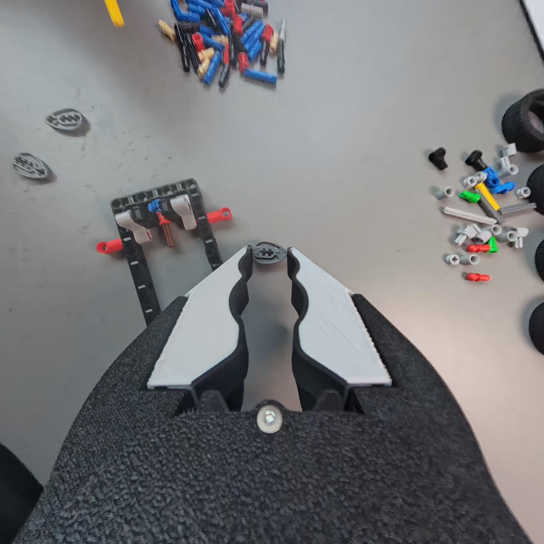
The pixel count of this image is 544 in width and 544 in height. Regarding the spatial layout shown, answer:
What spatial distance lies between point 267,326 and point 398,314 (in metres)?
0.09

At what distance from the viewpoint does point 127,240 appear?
146 mm

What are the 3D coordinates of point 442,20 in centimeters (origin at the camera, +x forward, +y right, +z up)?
(18.4, 13.8, 20.3)

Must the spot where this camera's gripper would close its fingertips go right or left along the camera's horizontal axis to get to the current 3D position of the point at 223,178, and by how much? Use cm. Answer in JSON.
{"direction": "left", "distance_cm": 3.5}

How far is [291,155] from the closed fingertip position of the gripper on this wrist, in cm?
7.4

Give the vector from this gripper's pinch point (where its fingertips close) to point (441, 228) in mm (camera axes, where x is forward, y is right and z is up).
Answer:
(18, 127, 18)

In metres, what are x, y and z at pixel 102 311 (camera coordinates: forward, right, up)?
(0.150, -0.111, -0.026)

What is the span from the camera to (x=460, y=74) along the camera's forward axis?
0.18 metres

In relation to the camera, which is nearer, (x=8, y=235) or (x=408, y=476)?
(x=408, y=476)

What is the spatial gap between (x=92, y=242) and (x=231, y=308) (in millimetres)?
128

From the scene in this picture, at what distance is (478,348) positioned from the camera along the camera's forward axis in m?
0.17

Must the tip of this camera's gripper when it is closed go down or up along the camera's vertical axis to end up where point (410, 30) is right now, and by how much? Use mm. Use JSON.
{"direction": "up", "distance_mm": 177}

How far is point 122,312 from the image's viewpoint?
0.15m

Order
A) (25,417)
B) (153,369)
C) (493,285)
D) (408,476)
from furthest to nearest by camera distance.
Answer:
(493,285) > (25,417) > (153,369) > (408,476)

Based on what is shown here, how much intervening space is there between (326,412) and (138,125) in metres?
0.20

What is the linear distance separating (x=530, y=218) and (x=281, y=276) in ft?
0.65

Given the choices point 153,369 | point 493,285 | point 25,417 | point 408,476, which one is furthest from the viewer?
point 493,285

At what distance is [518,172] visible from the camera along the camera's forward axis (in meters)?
0.18

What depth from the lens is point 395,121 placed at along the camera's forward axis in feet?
0.57

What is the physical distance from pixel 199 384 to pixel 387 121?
21.4cm

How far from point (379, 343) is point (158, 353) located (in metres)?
0.07

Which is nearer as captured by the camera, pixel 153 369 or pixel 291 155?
pixel 153 369

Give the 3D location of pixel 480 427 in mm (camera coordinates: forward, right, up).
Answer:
(160, 146, -109)

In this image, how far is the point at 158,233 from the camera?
0.16 meters

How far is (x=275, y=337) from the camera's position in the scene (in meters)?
0.16

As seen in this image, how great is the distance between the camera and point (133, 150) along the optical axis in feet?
0.53
